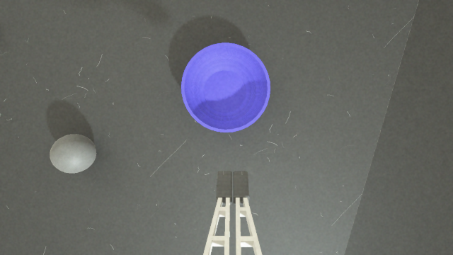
Question: Relative to the gripper, how far over to the left or right is the bowl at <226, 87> in inches?
Answer: left 0.3

Question: Which of the ball and the spot at <330, 76> is closer to the fingertips?
Answer: ball

Question: Should the end effector go left or right so it's aligned with the spot at <31, 117>?
Answer: left

Question: Verify: TCP axis passes within 0.6 in of the spot at <257, 53>. True or false?
Answer: False.

Question: How much reach is still needed along the approach axis to get level with the bowl in inches?
Answer: 5.2

Question: Please report the distance between the lens and the spot at <257, 53>. In inches, please.
Answer: 10.5

